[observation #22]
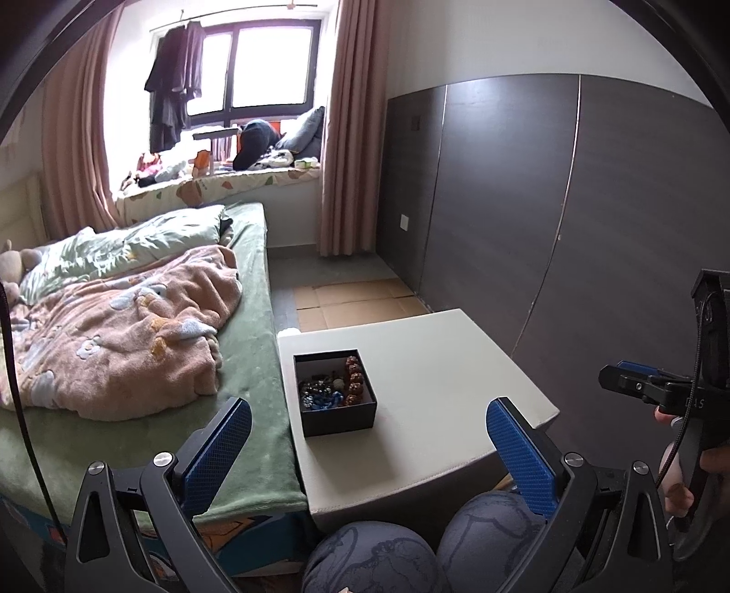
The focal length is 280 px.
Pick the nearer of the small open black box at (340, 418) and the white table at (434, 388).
the small open black box
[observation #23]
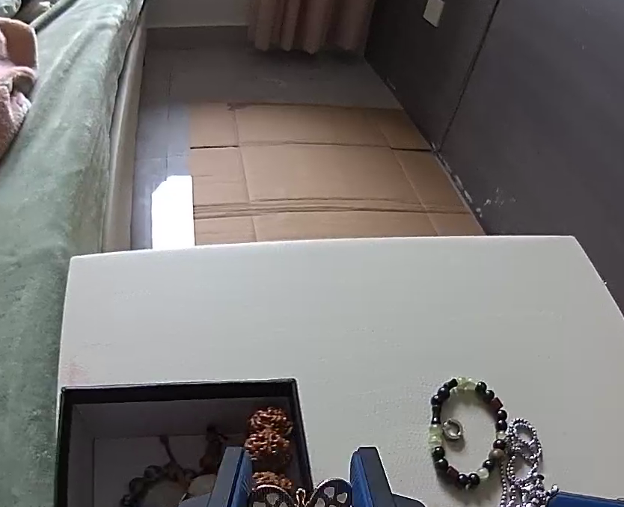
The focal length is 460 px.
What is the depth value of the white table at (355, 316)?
29.4 cm
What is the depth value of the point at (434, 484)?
22.3 cm
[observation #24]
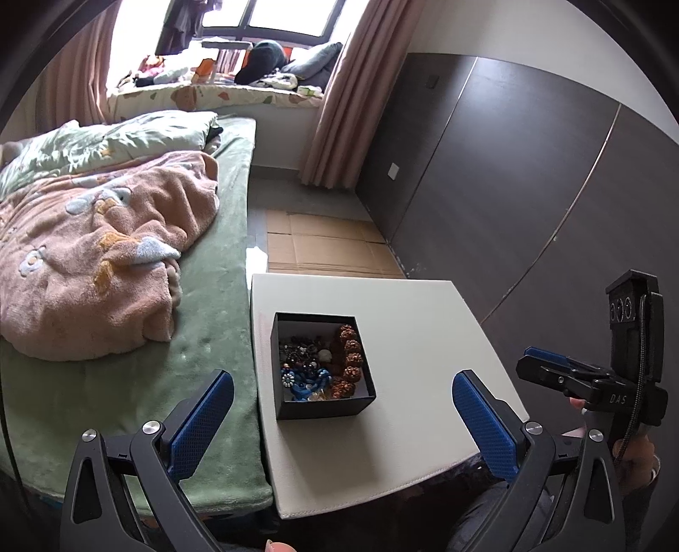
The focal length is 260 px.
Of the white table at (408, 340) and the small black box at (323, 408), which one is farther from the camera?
the white table
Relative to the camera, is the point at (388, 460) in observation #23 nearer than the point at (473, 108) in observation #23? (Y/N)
Y
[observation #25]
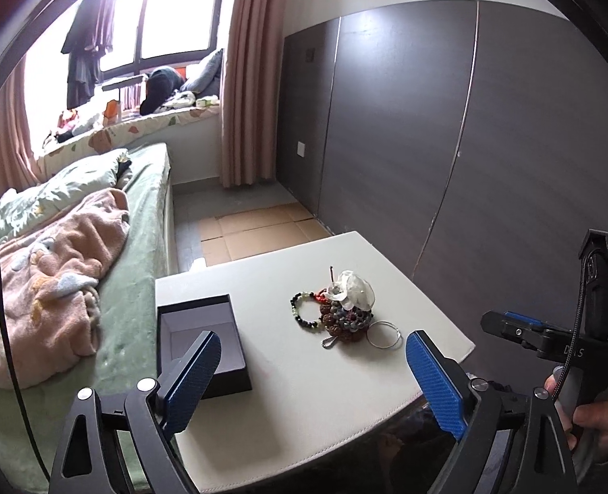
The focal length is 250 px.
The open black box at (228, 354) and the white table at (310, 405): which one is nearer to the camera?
the white table
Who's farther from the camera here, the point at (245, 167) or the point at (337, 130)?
the point at (245, 167)
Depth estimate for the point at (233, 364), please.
28.2 cm
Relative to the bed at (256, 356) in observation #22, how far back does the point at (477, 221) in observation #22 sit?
53.2 cm
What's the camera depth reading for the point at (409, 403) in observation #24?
33.3 cm
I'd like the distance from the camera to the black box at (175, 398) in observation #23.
18.4 cm
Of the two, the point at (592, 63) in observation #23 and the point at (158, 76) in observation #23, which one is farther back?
the point at (158, 76) in observation #23
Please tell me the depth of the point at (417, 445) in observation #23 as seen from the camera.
23.9 cm
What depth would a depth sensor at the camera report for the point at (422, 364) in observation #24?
38.8 cm
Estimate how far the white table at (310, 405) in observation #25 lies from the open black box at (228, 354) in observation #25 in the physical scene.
12.5 cm
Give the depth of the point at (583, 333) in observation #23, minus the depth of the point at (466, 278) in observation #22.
-84.0 cm
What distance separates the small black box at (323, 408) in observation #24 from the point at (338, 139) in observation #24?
162.3 cm
